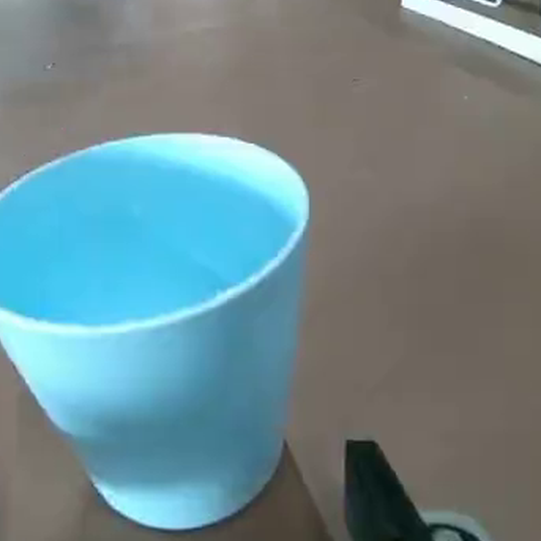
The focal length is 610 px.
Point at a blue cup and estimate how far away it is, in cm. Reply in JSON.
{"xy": [133, 272], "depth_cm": 17.7}
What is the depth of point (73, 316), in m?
0.169
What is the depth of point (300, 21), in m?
0.517
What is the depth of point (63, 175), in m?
0.156
